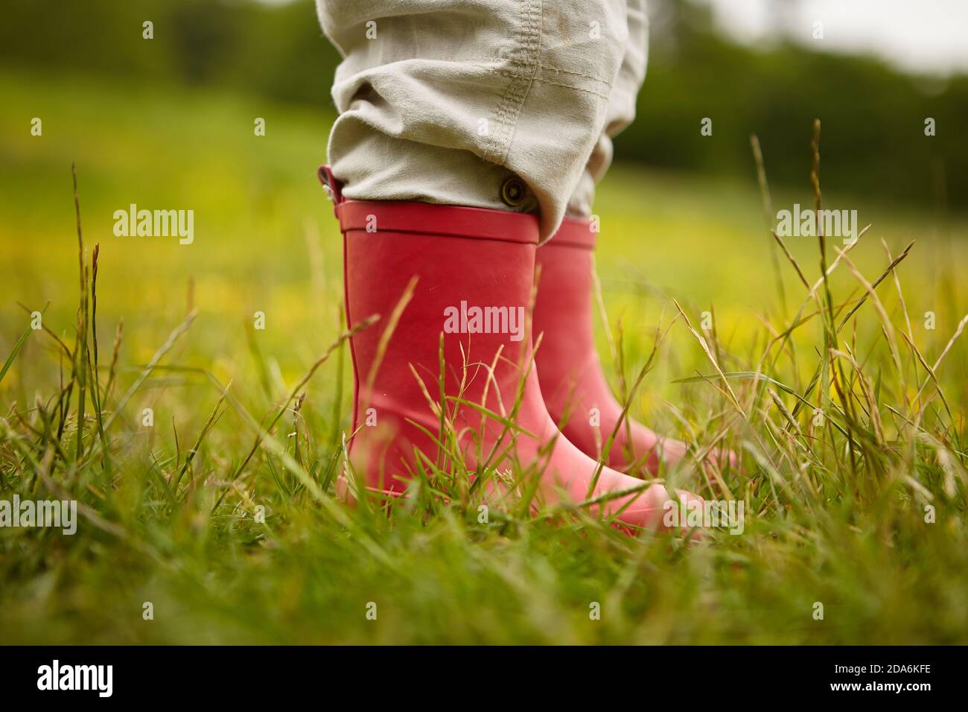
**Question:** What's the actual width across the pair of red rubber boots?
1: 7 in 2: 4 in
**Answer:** 1

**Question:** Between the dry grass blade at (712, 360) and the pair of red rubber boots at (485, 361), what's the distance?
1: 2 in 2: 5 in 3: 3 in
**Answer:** 2

